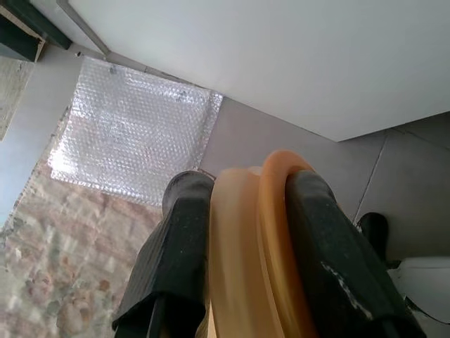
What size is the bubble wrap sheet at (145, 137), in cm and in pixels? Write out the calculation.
True span ≈ 30.8 cm
Opposite edges: (70, 116), (202, 154)
Apparent span = √((202 - 70)² + (154 - 116)²) = 137 px
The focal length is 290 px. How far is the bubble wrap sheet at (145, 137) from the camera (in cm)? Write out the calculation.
Depth = focal length · true span / apparent span = 290 · 30.8 / 137 = 65.2 cm
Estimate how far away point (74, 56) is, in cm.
64.4
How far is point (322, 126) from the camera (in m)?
0.587
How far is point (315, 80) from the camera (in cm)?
39.0
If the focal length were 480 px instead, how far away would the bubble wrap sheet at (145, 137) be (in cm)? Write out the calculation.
Depth = focal length · true span / apparent span = 480 · 30.8 / 137 = 107.9 cm
